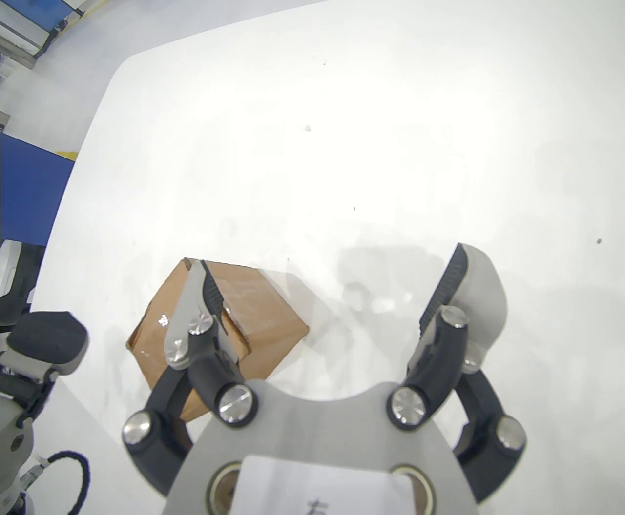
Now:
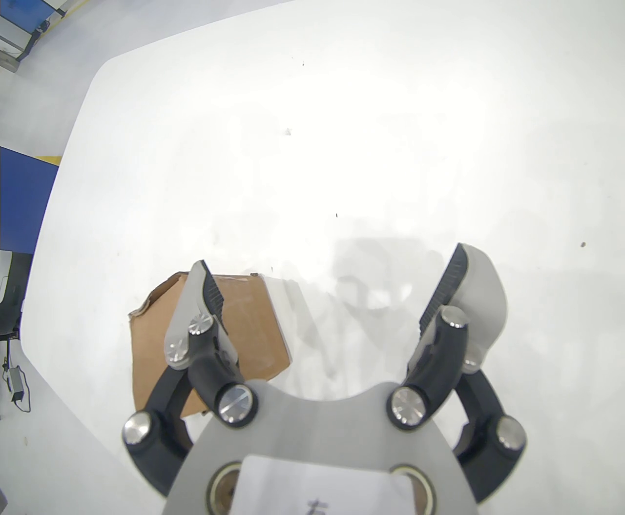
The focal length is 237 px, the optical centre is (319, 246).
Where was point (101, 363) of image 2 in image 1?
[109, 353]
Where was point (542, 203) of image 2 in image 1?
[553, 211]
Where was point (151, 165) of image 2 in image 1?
[166, 162]
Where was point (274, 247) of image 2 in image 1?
[283, 247]
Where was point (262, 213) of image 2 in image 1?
[272, 213]
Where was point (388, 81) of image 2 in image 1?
[402, 86]
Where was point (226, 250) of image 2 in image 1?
[235, 247]
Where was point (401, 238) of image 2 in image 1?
[409, 241]
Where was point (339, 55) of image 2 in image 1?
[353, 60]
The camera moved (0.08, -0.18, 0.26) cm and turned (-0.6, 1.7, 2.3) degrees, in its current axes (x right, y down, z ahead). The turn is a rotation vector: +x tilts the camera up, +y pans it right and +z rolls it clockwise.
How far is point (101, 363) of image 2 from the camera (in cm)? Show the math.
Same point in image 1: (109, 353)
Lens distortion: too large to triangulate
Depth ≈ 28.2 cm
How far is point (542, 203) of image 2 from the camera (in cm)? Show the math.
Same point in image 1: (553, 211)
Lens distortion: too large to triangulate
Depth ≈ 15.6 cm
